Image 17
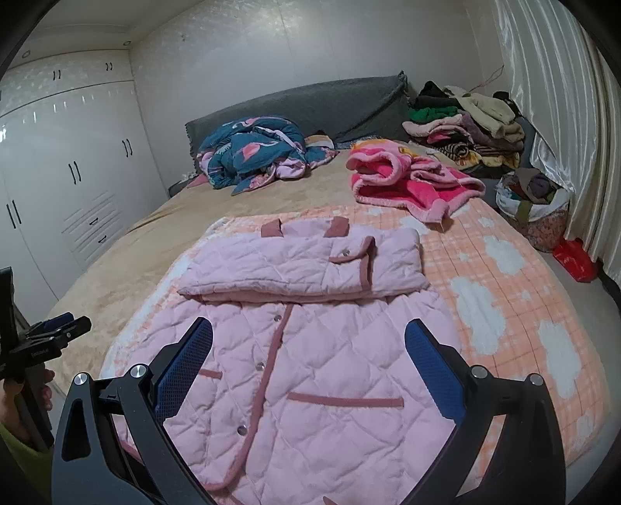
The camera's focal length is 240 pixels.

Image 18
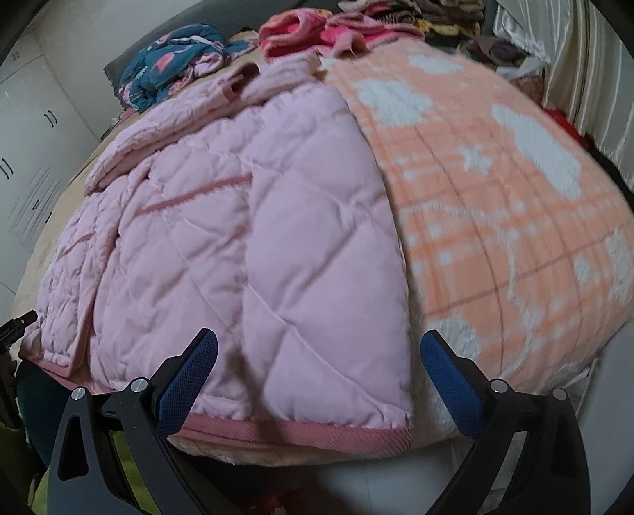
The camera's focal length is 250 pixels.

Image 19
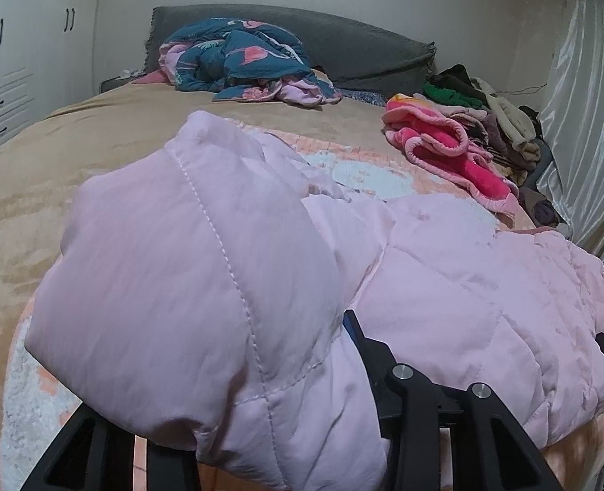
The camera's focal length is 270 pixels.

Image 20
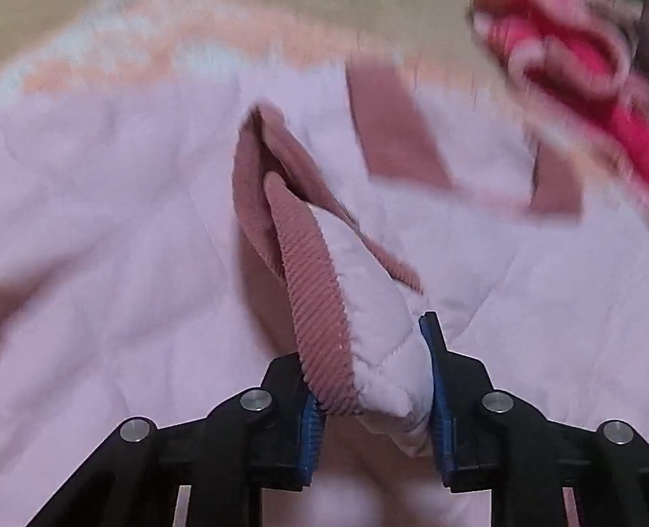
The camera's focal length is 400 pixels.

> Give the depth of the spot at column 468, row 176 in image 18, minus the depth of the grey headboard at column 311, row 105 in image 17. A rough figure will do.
-65 inches
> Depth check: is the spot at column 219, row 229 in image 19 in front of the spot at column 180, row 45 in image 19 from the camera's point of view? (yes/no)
yes
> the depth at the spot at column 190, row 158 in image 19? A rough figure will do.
around 3 inches
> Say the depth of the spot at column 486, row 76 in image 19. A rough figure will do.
around 64 inches
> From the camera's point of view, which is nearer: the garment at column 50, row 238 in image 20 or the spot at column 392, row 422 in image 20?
the spot at column 392, row 422 in image 20
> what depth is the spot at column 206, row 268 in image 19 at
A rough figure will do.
around 2 inches
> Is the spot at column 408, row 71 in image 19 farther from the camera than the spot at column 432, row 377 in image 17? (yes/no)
yes
